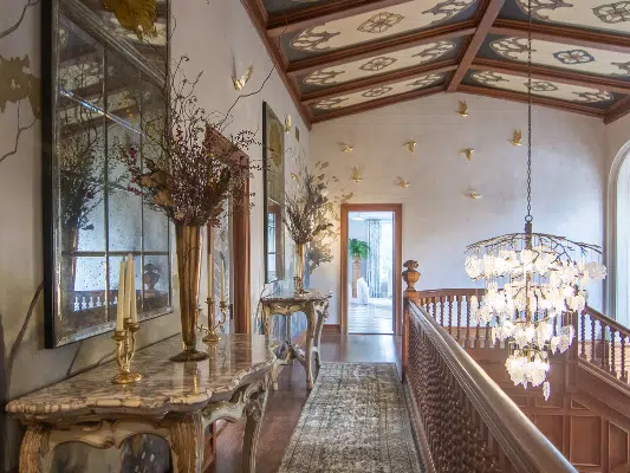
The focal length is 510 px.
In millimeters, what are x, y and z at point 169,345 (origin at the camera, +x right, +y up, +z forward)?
(-734, -555, 2623)

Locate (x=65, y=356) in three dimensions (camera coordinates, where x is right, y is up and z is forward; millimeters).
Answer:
(-926, -447, 1950)

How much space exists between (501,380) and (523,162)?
172 inches

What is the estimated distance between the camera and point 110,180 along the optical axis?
7.45ft

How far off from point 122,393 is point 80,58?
1.31 metres

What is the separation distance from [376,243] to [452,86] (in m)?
7.98

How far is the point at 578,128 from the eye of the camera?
9161 mm

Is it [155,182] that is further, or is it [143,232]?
[143,232]

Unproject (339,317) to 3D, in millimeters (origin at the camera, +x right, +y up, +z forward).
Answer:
(478, -1530, 9582)

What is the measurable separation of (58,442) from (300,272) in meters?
4.66

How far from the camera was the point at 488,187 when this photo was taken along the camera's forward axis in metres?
9.35

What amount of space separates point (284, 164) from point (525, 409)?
4.73 m

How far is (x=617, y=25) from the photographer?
572 centimetres

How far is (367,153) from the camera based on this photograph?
31.6ft

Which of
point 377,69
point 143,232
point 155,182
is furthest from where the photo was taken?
point 377,69

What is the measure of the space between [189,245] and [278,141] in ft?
14.6

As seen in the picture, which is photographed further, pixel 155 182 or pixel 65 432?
pixel 155 182

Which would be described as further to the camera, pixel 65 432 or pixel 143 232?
pixel 143 232

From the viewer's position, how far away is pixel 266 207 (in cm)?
583

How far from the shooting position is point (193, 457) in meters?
1.67

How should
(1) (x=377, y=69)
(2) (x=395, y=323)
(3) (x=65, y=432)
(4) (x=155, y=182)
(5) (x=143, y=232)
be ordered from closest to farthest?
(3) (x=65, y=432) → (4) (x=155, y=182) → (5) (x=143, y=232) → (1) (x=377, y=69) → (2) (x=395, y=323)

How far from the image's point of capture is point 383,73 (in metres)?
7.97

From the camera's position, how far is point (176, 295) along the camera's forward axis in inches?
122
